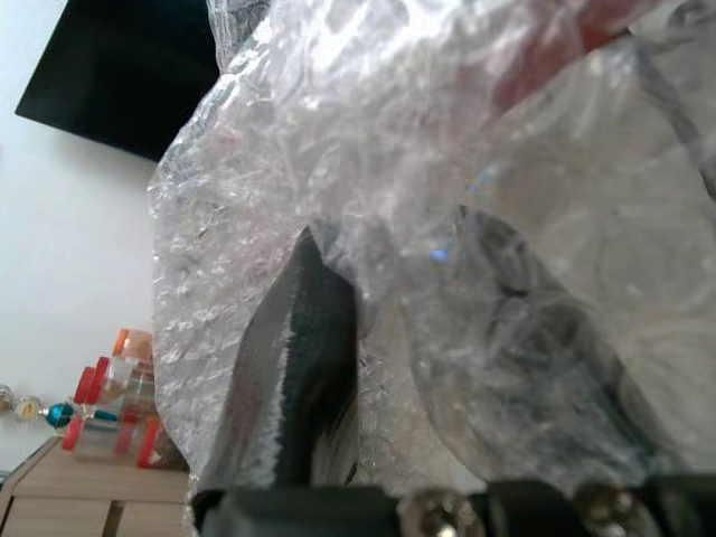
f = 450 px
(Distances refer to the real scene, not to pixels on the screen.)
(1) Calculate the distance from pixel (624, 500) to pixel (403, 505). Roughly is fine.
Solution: 3 cm
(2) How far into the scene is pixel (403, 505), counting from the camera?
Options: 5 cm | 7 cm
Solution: 7 cm
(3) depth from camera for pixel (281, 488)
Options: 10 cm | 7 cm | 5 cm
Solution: 7 cm
